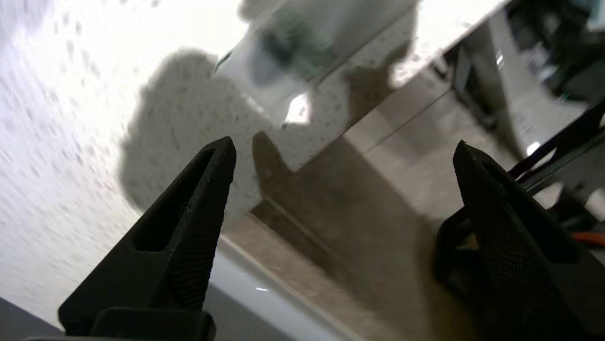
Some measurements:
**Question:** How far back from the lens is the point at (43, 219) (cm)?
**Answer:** ~19.5 cm.

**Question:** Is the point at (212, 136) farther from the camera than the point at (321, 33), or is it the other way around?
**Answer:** The point at (212, 136).

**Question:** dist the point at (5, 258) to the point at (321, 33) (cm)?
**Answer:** ~22.6 cm.

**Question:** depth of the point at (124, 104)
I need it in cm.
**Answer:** ~15.8 cm.

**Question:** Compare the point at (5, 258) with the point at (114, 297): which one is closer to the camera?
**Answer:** The point at (114, 297).

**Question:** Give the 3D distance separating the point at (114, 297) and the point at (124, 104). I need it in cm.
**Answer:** ~11.5 cm.

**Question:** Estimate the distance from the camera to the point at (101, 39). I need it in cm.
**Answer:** ~14.5 cm.

